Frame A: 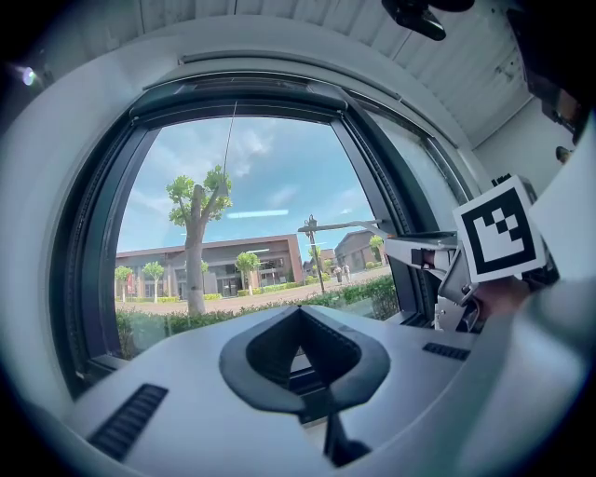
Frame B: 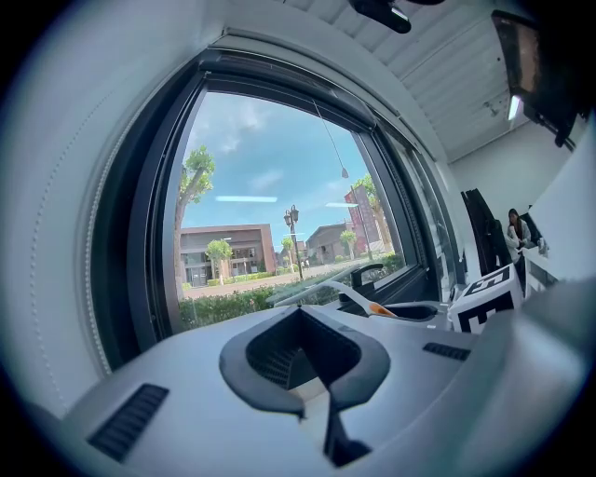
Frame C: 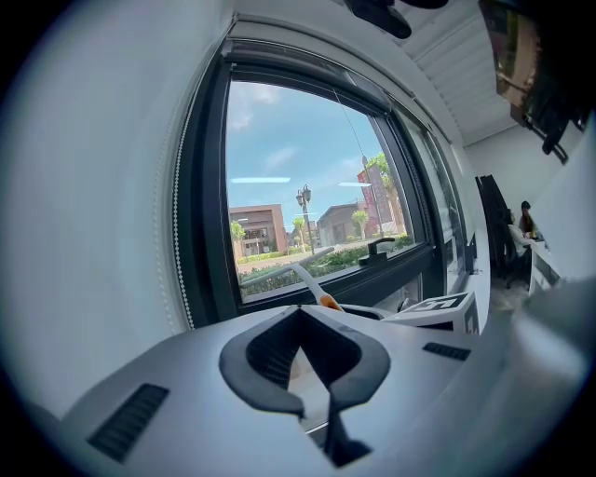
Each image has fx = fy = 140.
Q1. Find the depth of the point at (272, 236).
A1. 34.9 cm.

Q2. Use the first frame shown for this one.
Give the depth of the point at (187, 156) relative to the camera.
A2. 32.3 cm.

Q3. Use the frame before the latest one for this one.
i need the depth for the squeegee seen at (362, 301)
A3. 20.3 cm.

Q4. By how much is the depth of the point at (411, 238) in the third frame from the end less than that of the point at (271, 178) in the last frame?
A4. 21.2 cm.

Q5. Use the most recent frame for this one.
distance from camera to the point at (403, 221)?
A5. 59.7 cm.

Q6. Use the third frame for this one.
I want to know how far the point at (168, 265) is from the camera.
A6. 13.7 cm.

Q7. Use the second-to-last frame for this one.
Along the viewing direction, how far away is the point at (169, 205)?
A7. 18.8 cm.

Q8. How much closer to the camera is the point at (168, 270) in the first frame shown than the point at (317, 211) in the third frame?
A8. 16.6 cm.

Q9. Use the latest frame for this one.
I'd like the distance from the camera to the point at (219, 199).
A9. 21.8 cm.

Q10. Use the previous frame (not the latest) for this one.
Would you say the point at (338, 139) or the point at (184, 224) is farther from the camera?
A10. The point at (338, 139).

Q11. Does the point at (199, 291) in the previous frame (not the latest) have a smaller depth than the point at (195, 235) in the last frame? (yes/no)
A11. No.

